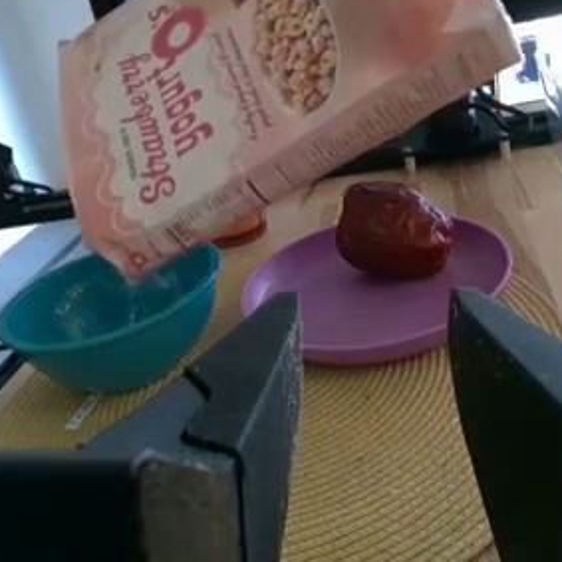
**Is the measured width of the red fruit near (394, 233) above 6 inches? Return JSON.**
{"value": false}

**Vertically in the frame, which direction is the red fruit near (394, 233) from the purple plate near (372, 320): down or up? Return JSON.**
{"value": "up"}

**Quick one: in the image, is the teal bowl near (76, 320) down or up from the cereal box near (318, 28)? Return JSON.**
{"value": "down"}

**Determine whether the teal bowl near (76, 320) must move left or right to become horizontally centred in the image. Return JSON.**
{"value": "right"}

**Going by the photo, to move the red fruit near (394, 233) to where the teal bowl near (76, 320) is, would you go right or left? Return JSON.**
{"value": "left"}

